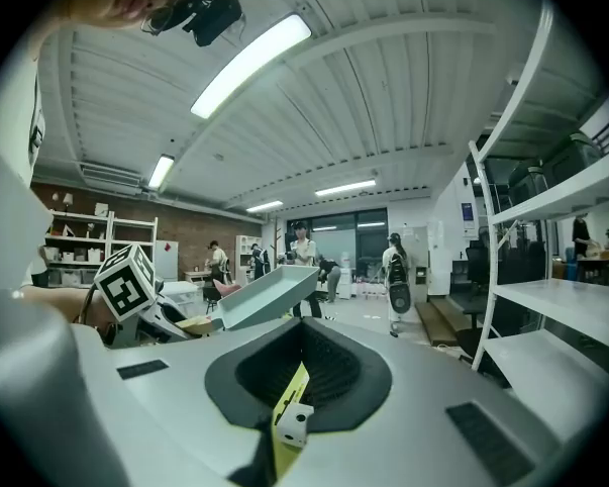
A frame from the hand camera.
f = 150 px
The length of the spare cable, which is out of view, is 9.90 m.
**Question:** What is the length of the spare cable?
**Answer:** 9.90 m

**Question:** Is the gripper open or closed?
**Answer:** I can't tell for sure whether the gripper is open or closed.

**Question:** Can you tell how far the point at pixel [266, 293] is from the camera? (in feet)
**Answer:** about 1.2 ft

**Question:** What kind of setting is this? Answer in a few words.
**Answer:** An indoor workshop or lab

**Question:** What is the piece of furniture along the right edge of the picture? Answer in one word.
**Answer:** Shelf

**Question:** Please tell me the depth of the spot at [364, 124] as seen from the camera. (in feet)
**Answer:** about 5.3 ft

